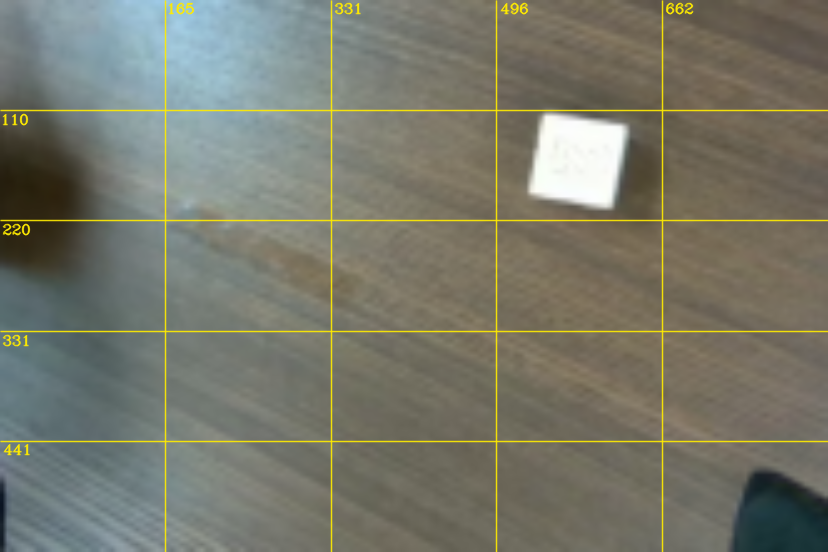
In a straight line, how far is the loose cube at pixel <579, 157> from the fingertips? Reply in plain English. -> I'd put it at 205 mm.
